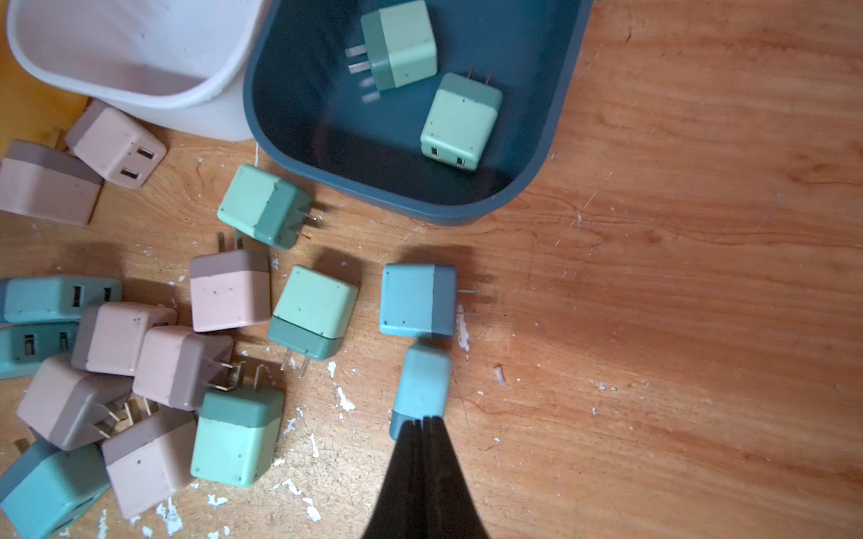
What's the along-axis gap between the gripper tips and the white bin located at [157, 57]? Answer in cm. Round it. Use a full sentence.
Along the gripper's pointing direction, the white bin located at [157, 57] lies ahead of the fingertips by 23 centimetres.
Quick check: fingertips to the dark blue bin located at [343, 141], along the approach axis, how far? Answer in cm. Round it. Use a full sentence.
The fingertips would draw even with the dark blue bin located at [343, 141] after a forward move of 17 centimetres.
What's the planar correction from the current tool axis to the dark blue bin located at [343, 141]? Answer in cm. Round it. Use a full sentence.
To line the gripper up with the dark blue bin located at [343, 141] in its own frame, it should move 6 centimetres left and 6 centimetres up.
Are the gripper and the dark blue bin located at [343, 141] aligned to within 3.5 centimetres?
no
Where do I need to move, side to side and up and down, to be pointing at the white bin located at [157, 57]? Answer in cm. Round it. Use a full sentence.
Before approaching the white bin located at [157, 57], the arm must first move 22 centimetres left and 12 centimetres up.
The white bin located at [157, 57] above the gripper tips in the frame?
Yes.
